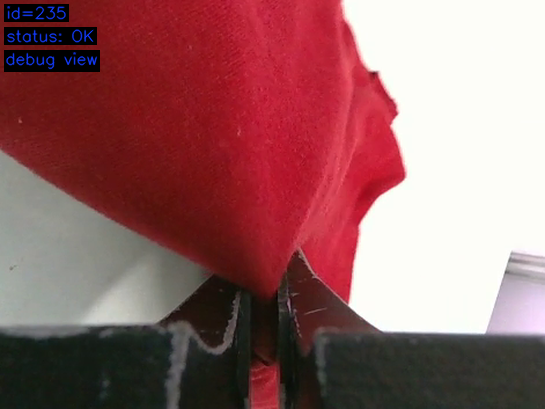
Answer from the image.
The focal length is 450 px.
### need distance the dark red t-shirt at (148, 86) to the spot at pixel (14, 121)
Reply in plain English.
Straight-line distance, the dark red t-shirt at (148, 86) to the spot at pixel (14, 121): 32 millimetres.

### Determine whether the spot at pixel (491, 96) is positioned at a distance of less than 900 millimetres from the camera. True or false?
True.

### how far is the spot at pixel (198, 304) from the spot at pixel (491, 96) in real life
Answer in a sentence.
The segment joining the spot at pixel (491, 96) and the spot at pixel (198, 304) has a length of 524 millimetres.

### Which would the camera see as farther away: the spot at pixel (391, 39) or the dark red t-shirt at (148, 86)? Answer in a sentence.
Between the spot at pixel (391, 39) and the dark red t-shirt at (148, 86), the greater distance from the camera belongs to the spot at pixel (391, 39).

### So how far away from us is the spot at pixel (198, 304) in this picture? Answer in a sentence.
From the viewpoint of this photo, the spot at pixel (198, 304) is 89 millimetres away.

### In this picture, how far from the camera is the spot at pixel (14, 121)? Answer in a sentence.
Seen from the camera, the spot at pixel (14, 121) lies at a depth of 103 millimetres.

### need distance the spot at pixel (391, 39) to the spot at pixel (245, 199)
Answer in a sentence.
The segment joining the spot at pixel (391, 39) and the spot at pixel (245, 199) has a length of 259 millimetres.

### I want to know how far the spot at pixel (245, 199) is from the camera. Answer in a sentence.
Along the camera's viewing axis, the spot at pixel (245, 199) is 113 millimetres out.

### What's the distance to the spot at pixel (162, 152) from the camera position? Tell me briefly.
The spot at pixel (162, 152) sits 107 millimetres from the camera.

